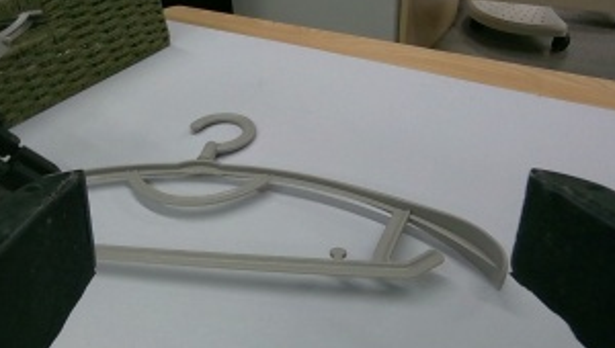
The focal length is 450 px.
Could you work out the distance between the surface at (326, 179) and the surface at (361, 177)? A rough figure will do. 1 inch
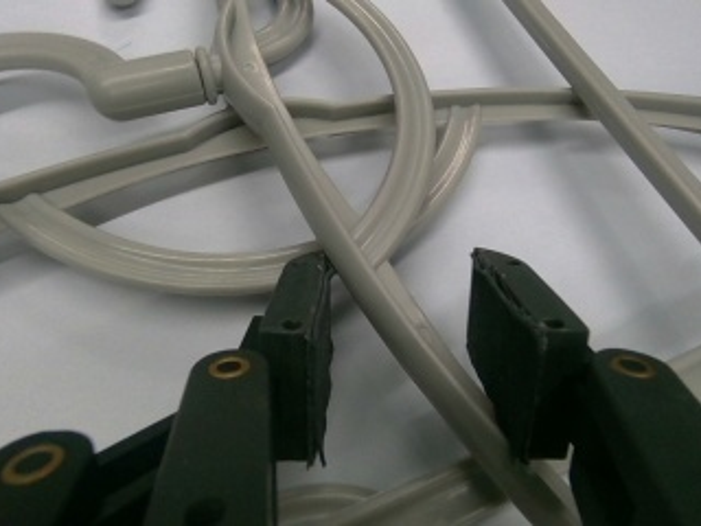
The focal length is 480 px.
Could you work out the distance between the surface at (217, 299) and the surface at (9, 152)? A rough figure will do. 3 inches
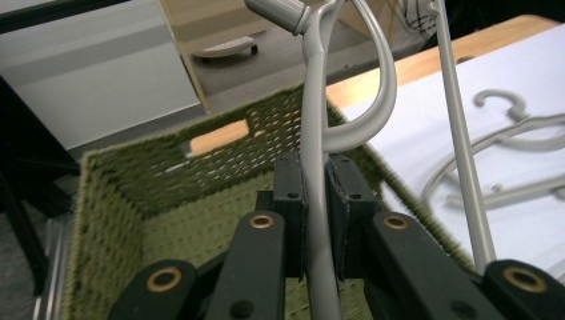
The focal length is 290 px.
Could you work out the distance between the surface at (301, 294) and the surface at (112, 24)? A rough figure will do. 49 inches
